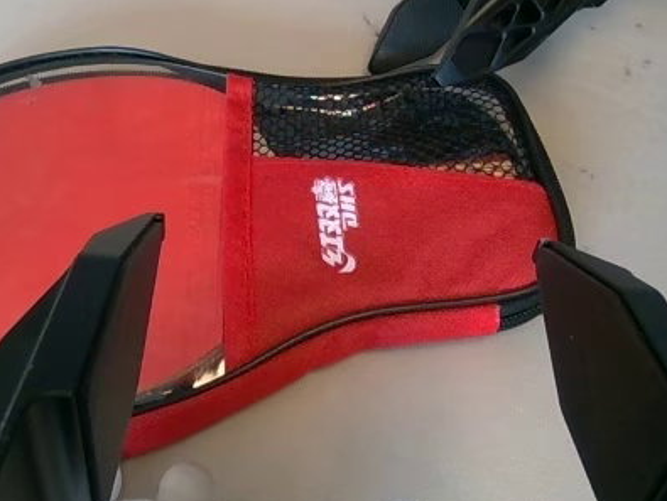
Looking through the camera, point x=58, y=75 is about 28 cm away.
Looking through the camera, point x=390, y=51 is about 30 cm away.
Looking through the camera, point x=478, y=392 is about 22 cm away.
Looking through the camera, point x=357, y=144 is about 26 cm away.
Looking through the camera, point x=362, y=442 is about 21 cm away.
